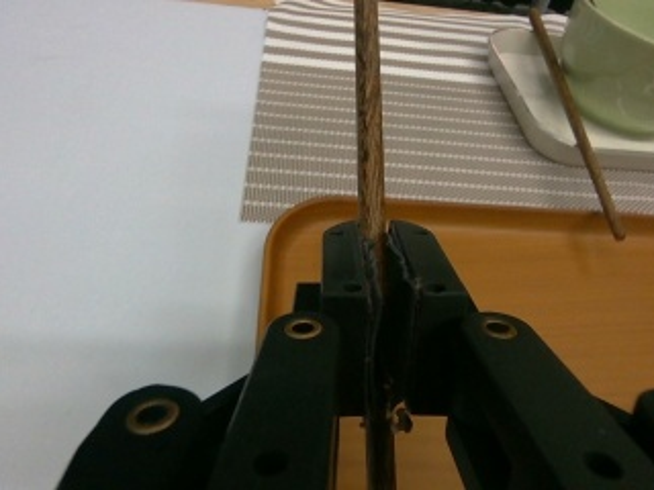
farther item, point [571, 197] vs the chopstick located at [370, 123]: point [571, 197]
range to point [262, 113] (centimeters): 26.9
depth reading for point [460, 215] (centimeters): 21.6
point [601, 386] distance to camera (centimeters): 17.3
